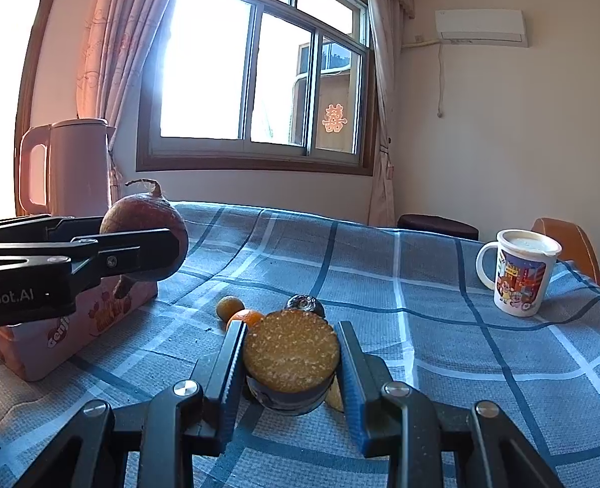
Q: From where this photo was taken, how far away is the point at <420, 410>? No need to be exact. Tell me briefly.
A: About 67 millimetres from the camera.
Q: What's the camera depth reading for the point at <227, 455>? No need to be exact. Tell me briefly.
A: Estimated at 140 millimetres.
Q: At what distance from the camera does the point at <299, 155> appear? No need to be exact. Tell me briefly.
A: The point at <299, 155> sits about 1954 millimetres away.
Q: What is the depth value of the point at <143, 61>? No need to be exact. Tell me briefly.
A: The camera is 950 millimetres from the point at <143, 61>.
